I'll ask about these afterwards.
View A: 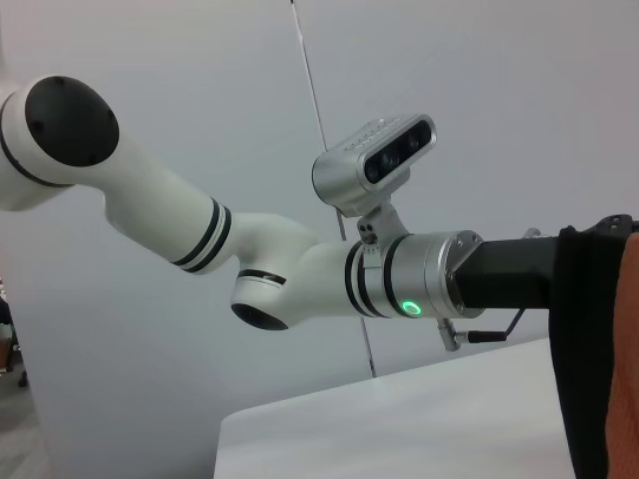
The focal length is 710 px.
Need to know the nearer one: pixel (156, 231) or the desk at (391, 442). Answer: Pixel (156, 231).
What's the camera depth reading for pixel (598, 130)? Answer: Approximately 34.3 inches.
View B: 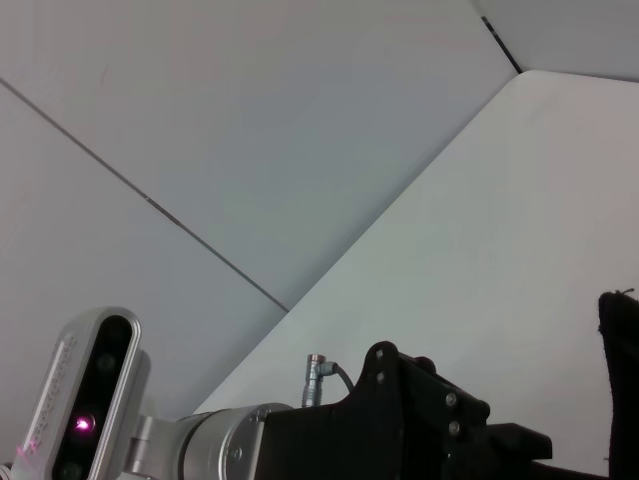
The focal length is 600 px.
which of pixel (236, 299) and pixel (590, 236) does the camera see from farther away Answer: Pixel (236, 299).
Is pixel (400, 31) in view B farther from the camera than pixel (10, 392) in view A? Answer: No.
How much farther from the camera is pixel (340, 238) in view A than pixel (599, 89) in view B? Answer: 9.5 inches.
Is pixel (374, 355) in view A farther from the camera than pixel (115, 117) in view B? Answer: Yes.
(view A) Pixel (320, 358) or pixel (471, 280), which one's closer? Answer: Pixel (471, 280).
